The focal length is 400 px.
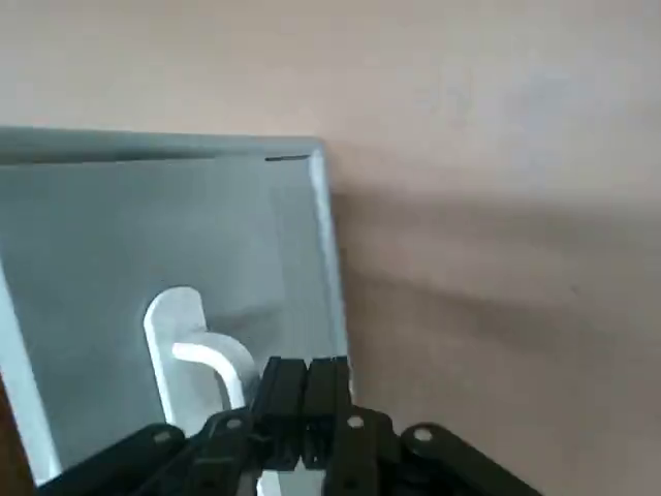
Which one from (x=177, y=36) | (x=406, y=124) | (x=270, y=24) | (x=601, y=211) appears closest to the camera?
(x=601, y=211)

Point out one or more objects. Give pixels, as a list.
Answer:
- metal handle (219,360)

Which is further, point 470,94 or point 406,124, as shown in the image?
point 406,124

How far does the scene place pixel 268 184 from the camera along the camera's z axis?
0.312 metres

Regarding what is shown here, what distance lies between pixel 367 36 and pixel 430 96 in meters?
0.078

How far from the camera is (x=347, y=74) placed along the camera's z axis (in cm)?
36.4

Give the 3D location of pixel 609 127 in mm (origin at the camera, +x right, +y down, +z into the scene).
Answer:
(207, -93, 296)

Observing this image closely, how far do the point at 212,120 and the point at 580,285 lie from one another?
1.288ft

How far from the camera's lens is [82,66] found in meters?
0.490

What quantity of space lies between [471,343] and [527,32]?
26.6 cm

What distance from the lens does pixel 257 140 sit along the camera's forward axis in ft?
0.956

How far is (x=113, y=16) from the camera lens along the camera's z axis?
45.3 cm

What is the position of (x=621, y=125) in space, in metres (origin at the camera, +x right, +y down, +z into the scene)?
(0.213, -0.094, 0.294)

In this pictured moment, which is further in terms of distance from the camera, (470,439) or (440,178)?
(470,439)

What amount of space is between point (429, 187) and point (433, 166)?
1.8 cm

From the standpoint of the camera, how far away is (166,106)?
1.487 ft

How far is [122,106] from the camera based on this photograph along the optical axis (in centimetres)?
47.9

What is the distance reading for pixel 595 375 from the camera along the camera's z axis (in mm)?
341
